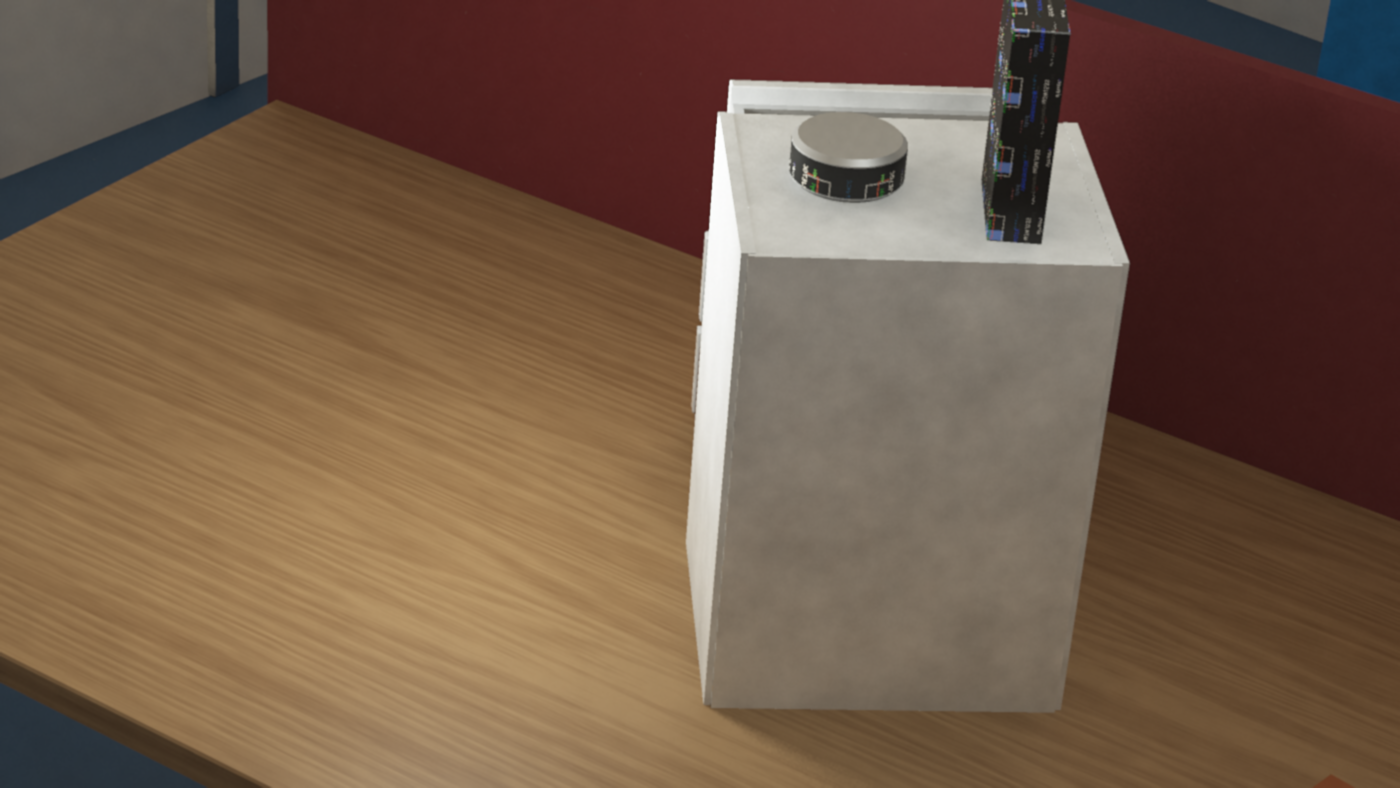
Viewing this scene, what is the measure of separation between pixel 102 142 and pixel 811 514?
2940 millimetres

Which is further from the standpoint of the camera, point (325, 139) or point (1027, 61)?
point (325, 139)

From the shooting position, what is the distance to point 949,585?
237.8 cm

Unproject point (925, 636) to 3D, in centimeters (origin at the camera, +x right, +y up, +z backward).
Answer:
(17.0, -18.3, -240.1)

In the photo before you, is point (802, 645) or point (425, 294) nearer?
point (802, 645)

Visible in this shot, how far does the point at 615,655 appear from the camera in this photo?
2.473 metres

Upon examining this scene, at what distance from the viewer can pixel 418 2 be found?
310.1 cm

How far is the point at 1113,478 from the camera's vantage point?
2.743m

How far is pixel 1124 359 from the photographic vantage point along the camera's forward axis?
2.805m

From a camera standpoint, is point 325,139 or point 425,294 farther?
point 325,139

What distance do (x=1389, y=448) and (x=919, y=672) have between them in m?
0.524

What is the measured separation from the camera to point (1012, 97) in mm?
2205

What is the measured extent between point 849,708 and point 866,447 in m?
0.236

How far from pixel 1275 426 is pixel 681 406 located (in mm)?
516

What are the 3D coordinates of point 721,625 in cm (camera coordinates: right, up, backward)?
(1.6, -17.3, -238.3)

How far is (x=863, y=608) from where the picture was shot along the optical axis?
2.384 metres

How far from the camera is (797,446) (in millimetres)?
2305
